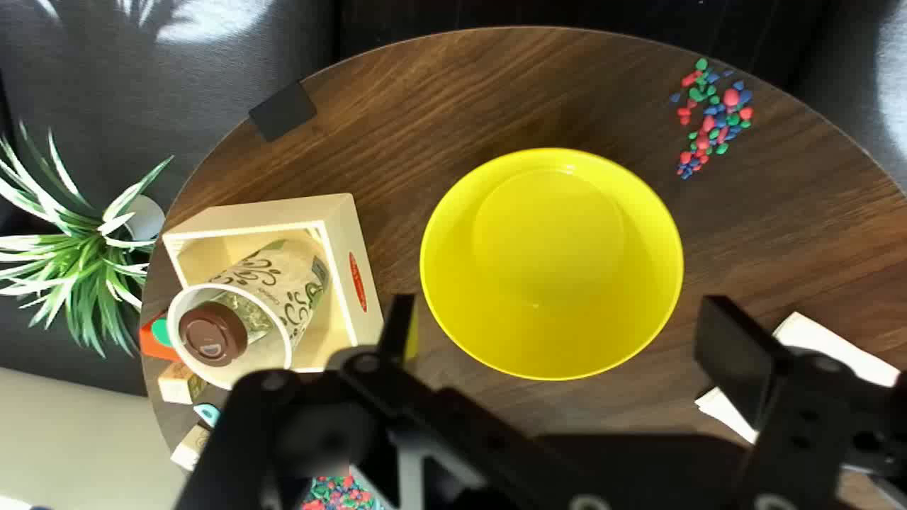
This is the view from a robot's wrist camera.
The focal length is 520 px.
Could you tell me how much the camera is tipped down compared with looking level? 63°
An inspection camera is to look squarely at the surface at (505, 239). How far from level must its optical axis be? 88°
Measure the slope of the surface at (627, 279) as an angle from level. 65°
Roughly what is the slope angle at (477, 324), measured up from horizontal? 71°
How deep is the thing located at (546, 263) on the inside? 2.4 in
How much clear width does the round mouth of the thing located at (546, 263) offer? 6.5 in
